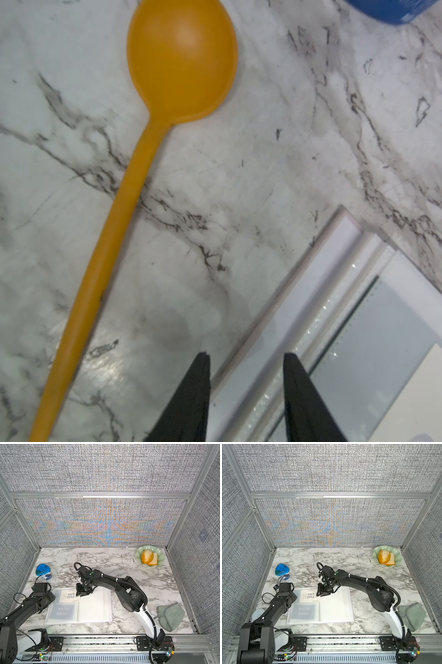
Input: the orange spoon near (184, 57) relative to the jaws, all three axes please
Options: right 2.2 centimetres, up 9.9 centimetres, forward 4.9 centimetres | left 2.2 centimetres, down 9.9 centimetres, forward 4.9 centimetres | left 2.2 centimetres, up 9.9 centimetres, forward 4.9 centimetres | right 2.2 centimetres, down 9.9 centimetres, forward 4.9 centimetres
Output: left 2.2 centimetres, up 9.9 centimetres, forward 4.9 centimetres
